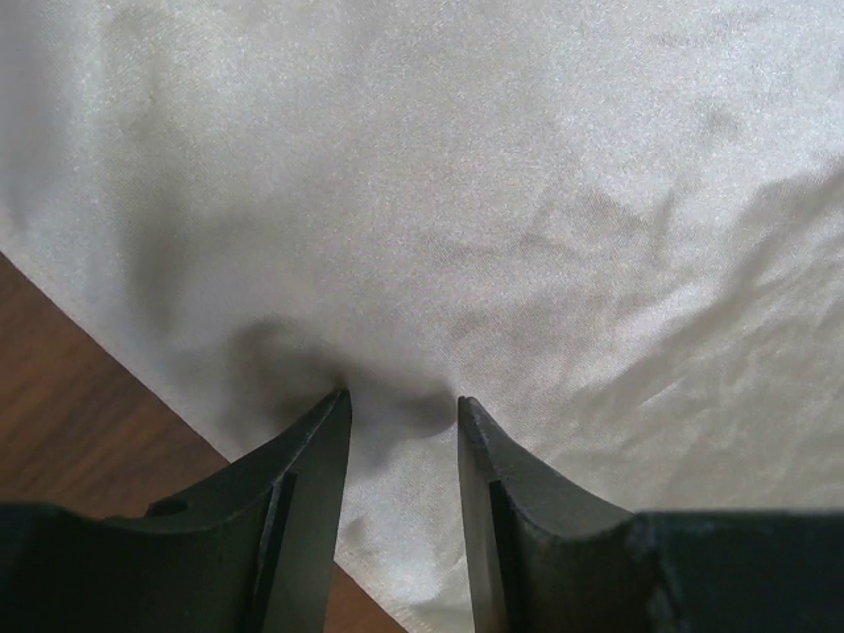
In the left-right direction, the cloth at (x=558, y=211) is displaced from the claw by 0.044 meters right.
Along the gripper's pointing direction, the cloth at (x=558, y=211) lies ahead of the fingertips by 0.038 meters.
